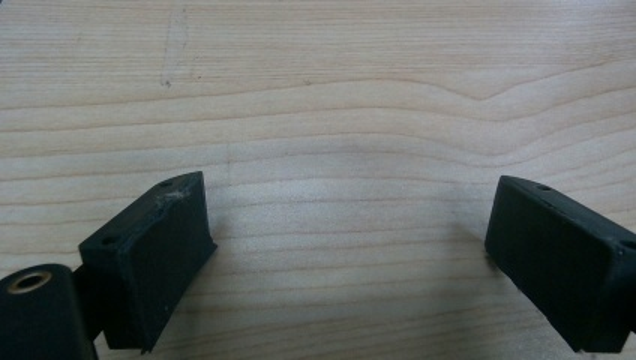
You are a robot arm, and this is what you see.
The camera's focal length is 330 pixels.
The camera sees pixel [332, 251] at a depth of 9.9 cm.
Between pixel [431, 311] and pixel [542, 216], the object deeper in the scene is pixel [431, 311].
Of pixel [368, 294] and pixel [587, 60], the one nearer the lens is pixel [368, 294].
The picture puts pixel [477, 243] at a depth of 10.0 cm.
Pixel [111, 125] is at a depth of 11.9 cm.
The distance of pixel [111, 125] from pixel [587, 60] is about 19.1 cm.
